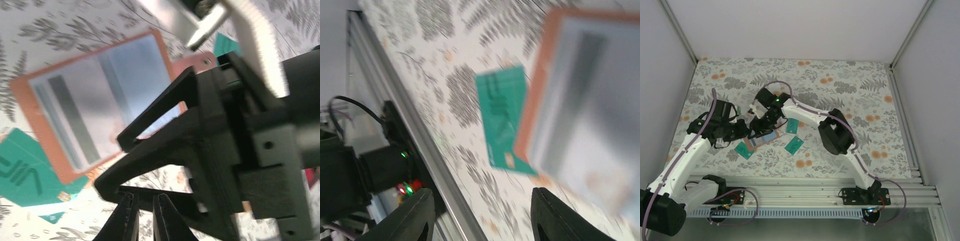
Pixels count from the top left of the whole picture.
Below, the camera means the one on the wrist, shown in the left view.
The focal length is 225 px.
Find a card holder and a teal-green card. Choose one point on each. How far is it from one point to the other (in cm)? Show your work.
Card holder: pixel (44, 130), depth: about 20.3 cm
Teal-green card: pixel (21, 174), depth: about 19.9 cm
Gap across the image: about 4.4 cm
Depth gap = 20.3 - 19.9 = 0.4 cm
Distance = sqrt(gap across the image^2 + depth gap^2) = sqrt(4.4^2 + 0.4^2) = 4.4 cm
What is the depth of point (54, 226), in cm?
21.5
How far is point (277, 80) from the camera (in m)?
0.089
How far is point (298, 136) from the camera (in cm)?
9.2
